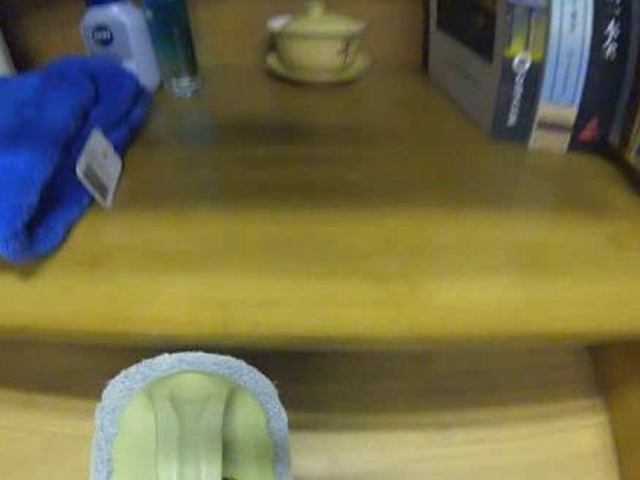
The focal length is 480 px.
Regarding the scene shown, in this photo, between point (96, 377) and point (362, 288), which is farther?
point (96, 377)

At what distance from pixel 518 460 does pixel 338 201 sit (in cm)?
21.5

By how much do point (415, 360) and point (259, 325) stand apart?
5.94 inches

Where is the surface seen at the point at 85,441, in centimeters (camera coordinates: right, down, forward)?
(-13.7, 13.9, 23.6)

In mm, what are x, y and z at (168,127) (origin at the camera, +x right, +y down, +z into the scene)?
(-115, -106, 357)

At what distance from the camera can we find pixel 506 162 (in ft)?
1.049

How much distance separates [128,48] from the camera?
0.359 metres

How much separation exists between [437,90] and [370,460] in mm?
358

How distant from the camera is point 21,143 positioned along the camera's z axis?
0.214 meters

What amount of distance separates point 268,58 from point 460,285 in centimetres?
32.1

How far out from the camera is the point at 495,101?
322 mm

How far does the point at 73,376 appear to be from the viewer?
10.68 inches

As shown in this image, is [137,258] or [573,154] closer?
[137,258]

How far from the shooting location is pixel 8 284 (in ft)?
0.702

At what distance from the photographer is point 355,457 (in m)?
0.250

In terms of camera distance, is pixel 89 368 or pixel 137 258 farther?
pixel 89 368

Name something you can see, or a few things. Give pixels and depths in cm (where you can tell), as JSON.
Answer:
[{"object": "drawer", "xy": [438, 474], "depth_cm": 24.5}, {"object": "pale green scrub brush", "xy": [191, 445]}, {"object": "saucer", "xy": [319, 77], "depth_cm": 39.7}]

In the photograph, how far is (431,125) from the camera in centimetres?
35.9
